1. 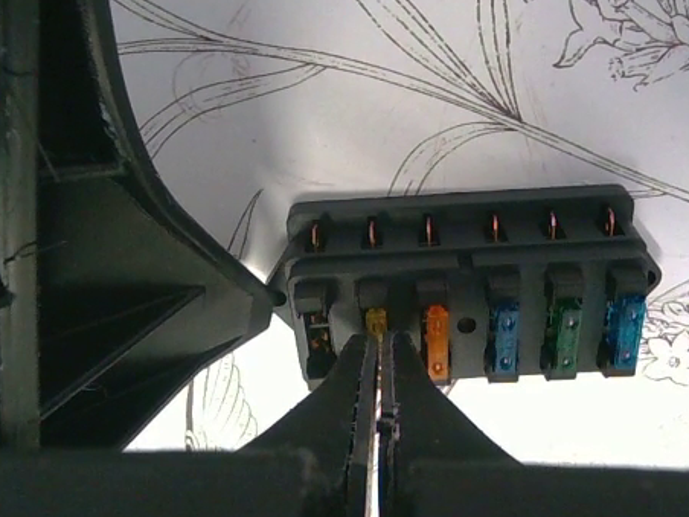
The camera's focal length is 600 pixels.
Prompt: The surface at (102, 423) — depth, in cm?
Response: About 12.4cm.

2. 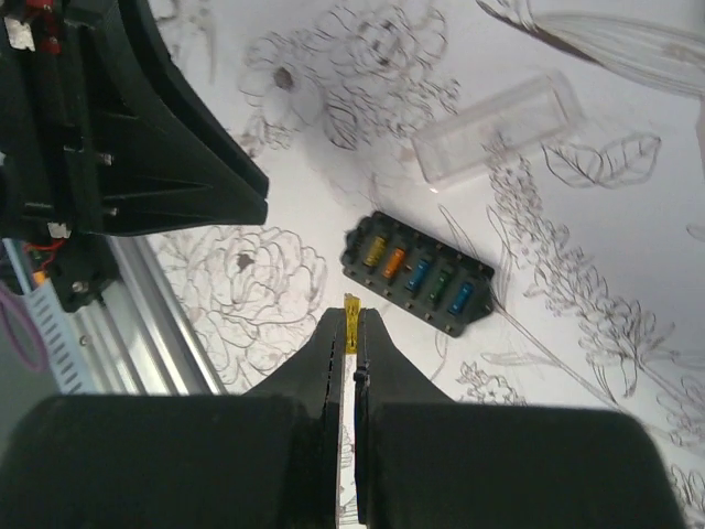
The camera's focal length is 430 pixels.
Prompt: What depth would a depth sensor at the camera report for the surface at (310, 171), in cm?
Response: About 34.0cm.

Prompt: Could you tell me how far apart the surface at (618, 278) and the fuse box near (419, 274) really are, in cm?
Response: About 12.0cm.

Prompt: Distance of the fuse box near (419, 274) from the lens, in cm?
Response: About 26.7cm.

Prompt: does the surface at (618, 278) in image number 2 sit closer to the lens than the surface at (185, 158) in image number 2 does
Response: No.

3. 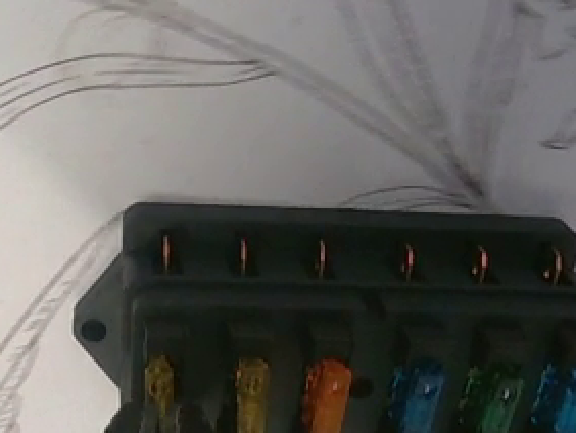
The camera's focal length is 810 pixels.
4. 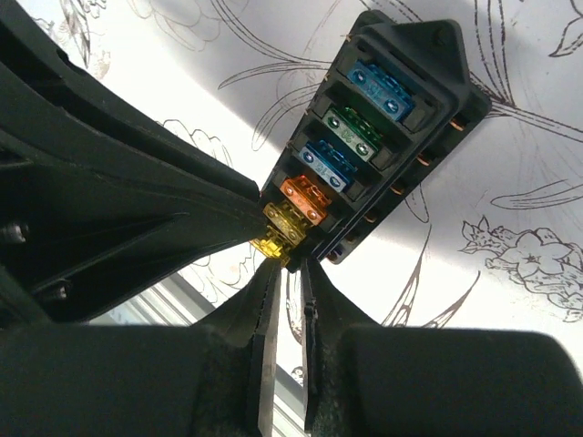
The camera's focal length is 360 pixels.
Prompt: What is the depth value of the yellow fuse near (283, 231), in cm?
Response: About 14.1cm.

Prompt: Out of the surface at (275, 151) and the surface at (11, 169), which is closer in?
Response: The surface at (11, 169).

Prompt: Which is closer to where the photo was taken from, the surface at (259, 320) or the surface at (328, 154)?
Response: The surface at (259, 320).

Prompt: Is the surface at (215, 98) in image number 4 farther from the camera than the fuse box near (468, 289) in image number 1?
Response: Yes.

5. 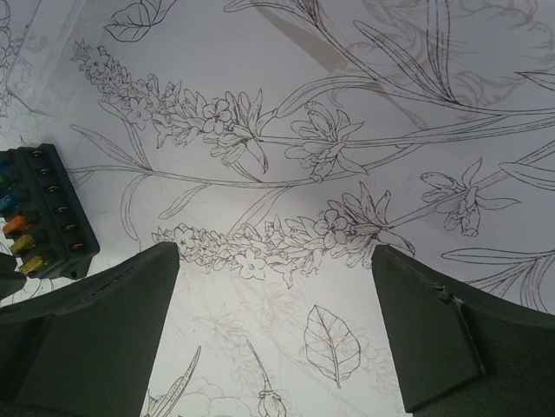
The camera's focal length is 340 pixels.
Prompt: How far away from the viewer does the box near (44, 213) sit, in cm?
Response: About 23.9cm.

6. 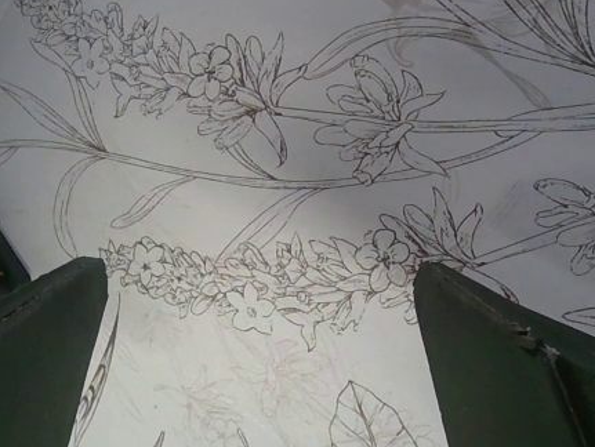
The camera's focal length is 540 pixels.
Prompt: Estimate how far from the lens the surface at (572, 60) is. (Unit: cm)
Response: About 17.4cm.

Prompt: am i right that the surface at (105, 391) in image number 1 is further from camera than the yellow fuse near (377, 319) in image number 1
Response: No.

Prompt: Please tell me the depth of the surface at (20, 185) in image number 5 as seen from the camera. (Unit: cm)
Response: About 24.0cm.

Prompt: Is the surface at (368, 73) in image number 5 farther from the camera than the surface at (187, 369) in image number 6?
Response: No.

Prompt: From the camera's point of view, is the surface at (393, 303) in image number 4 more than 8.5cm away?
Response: Yes.

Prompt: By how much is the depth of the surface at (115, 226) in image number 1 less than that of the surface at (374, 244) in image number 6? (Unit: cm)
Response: 9.2cm.

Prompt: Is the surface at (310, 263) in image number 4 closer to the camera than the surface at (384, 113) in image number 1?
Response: Yes.

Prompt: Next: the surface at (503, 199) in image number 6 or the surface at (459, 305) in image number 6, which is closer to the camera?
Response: The surface at (459, 305) in image number 6.

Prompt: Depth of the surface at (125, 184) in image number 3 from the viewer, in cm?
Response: About 16.3cm.

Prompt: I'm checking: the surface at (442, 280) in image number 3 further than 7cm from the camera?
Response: Yes.

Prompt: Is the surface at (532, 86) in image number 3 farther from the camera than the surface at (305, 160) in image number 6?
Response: No.

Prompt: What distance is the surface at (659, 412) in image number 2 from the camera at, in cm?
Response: About 24.7cm.

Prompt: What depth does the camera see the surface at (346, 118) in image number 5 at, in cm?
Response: About 19.1cm.

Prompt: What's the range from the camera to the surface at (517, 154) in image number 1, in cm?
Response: About 16.0cm.

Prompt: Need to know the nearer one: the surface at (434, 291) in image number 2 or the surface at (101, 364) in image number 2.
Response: The surface at (434, 291) in image number 2.

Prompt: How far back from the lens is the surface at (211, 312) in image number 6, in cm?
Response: About 22.1cm.

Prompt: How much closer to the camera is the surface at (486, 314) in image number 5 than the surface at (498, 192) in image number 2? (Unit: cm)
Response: 21.3cm.

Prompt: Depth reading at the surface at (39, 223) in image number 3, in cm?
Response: About 16.3cm.

